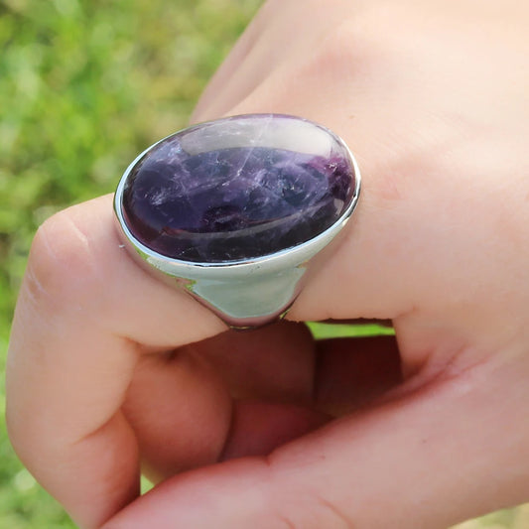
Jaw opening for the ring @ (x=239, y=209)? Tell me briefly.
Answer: To grasp the ring @ (x=239, y=209), the gripper must open about 1.2 inches.
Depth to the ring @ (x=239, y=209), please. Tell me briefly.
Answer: The estimated depth of the ring @ (x=239, y=209) from the camera is 5.4 inches.
